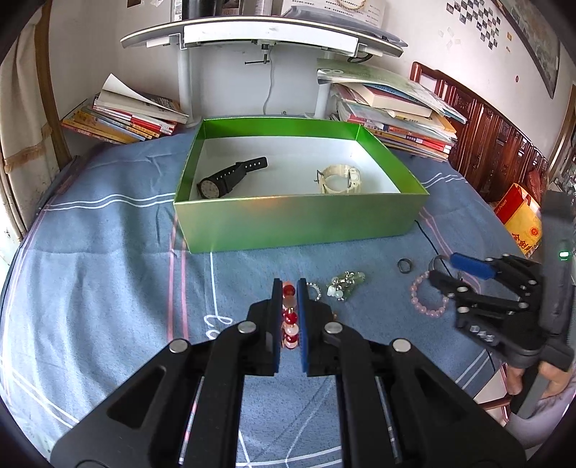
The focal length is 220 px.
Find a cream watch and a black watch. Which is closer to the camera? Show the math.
Cream watch: pixel (346, 171), depth ≈ 31.0 cm
Black watch: pixel (215, 185), depth ≈ 25.8 cm
Depths: 25.8 < 31.0
Closer: black watch
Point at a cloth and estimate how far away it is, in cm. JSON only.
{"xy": [115, 315], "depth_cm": 15.8}
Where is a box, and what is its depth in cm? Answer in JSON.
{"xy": [277, 207], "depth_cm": 19.3}
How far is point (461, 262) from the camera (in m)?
0.182
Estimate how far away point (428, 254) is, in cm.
25.6
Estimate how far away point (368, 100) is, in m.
0.347
